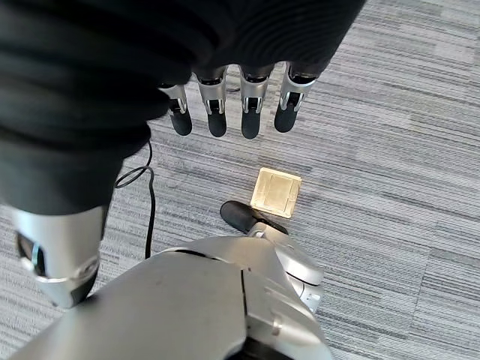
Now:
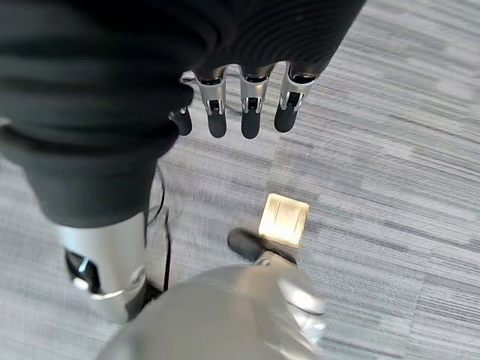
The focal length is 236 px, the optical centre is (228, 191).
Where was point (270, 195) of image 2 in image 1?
[262, 169]
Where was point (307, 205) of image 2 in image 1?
[299, 179]
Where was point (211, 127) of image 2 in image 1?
on the gripper
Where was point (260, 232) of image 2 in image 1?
[252, 205]
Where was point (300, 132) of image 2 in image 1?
hidden
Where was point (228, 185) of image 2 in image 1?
[220, 162]
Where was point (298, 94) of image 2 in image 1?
on the gripper
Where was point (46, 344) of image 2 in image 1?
[51, 312]
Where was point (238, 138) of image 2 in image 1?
[227, 115]
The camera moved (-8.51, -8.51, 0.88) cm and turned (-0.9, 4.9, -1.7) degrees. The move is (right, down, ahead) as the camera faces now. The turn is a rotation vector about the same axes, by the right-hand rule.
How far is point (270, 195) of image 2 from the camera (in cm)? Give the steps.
In image 1: (262, 169)
Lens distortion: small
Without the rotation = (262, 169) rotated by (0.9, -4.9, 1.7) degrees = (242, 166)
Parallax in y = 166 - 195 = -29 px
Pixels from centre = 166 - 191 = -25 px
Depth = (focal length × move down - pixels from centre × move ahead) / parallax = (236 × (-8.51) - (-25) × 0.88) / (-29) = (-2008.36 - (-22)) / (-29) = -1986.36 / (-29) = 68.5 cm
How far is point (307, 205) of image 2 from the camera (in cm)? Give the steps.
In image 1: (299, 179)
Lens distortion: small
Without the rotation = (299, 179) rotated by (0.9, -4.9, 1.7) degrees = (278, 177)
Parallax in x = 278 - 307 = -29 px
Pixels from centre = 278 - 228 = 50 px
Depth = (focal length × move right - pixels from centre × move ahead) / parallax = (236 × (-8.51) - 50 × 0.88) / (-29) = (-2008.36 - 44) / (-29) = -2052.36 / (-29) = 70.8 cm
